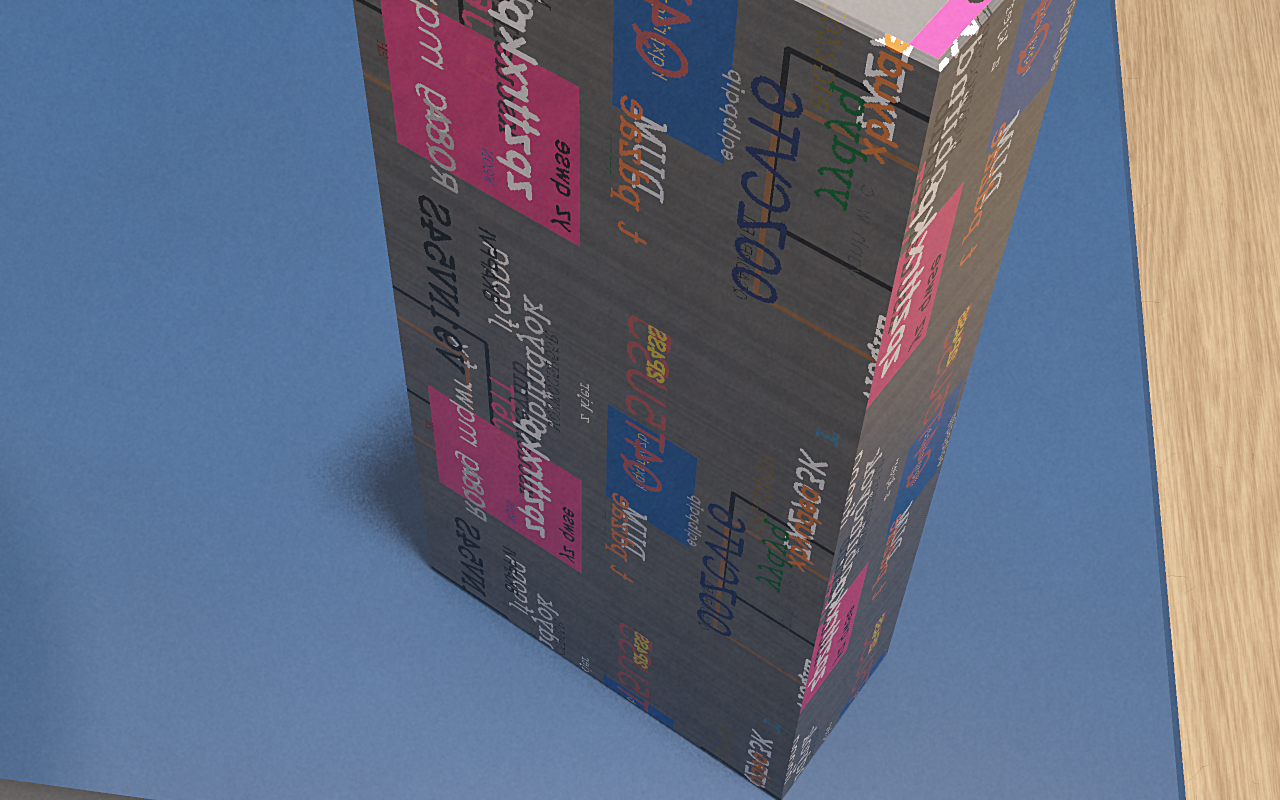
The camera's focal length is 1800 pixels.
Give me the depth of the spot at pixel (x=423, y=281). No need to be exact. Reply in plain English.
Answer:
It's about 0.29 metres away.
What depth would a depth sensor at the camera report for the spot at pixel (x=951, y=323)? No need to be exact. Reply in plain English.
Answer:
0.26 metres or so.
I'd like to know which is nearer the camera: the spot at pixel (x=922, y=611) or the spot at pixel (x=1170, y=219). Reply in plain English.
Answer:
the spot at pixel (x=922, y=611)
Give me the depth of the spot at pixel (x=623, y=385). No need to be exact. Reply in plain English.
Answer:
About 0.27 metres.
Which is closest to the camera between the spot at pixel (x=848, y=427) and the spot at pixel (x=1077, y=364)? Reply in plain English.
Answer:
Going with the spot at pixel (x=848, y=427).
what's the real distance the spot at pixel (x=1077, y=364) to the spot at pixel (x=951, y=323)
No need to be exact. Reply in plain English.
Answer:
Looks like 0.16 metres.
